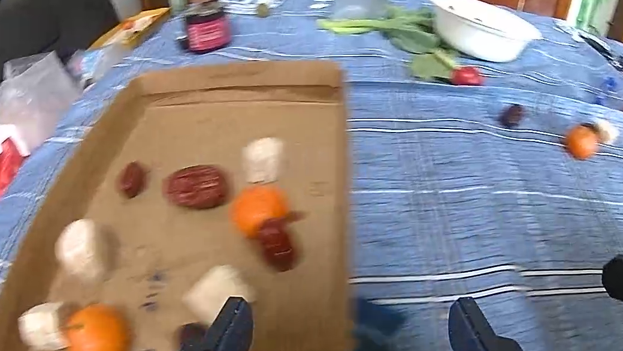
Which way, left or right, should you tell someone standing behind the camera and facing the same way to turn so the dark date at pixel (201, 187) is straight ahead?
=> left
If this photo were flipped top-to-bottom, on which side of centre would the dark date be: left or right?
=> left
